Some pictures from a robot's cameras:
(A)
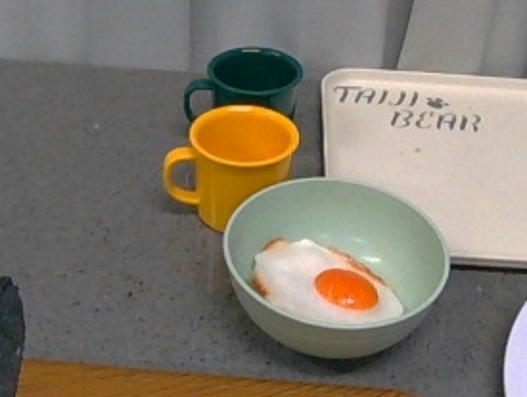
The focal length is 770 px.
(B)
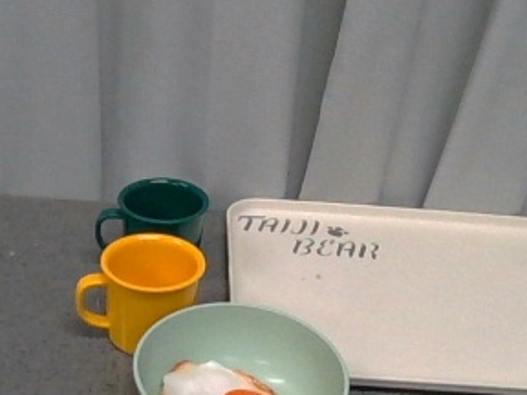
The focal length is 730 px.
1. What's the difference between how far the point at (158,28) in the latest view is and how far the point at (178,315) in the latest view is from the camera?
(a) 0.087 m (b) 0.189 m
(b)
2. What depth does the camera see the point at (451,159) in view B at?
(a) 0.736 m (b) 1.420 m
(a)
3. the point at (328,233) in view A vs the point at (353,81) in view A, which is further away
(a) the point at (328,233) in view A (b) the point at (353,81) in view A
(b)
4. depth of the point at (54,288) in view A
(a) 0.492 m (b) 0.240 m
(a)
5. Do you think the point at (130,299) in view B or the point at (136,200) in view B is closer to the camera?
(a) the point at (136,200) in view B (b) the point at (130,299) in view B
(b)
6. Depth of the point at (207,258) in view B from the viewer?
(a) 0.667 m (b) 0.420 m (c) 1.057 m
(a)
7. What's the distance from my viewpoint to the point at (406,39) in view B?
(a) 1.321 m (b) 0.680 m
(b)
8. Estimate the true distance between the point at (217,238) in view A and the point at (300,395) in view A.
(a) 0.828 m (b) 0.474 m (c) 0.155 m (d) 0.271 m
(c)
